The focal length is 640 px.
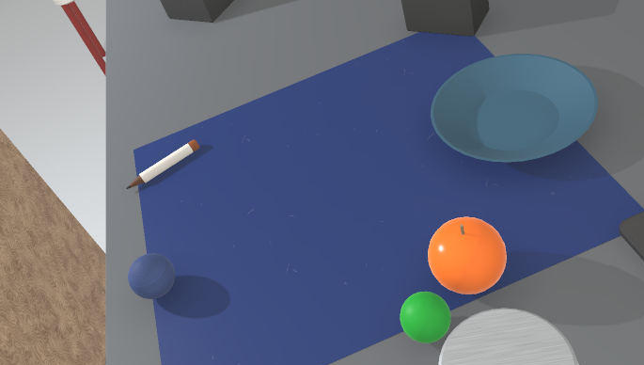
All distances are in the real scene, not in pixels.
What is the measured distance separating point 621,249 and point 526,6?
376mm

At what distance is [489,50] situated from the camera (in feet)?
2.43

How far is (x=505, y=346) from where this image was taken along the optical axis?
1.192ft

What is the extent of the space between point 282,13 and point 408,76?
10.38 inches

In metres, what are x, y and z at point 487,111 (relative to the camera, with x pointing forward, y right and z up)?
(0.667, 0.174, 0.075)

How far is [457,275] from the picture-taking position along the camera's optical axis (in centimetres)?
49.8

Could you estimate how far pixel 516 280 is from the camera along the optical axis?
0.53m

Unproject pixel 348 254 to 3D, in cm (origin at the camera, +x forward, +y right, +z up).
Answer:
(59.4, 2.5, -6.7)

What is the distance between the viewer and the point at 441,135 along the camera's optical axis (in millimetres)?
631

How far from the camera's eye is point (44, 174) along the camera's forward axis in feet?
7.78

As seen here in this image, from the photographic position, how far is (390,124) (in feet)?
2.29

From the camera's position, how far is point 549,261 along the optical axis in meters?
0.53

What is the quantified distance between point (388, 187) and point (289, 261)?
0.406 ft

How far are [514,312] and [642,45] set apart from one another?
17.44 inches
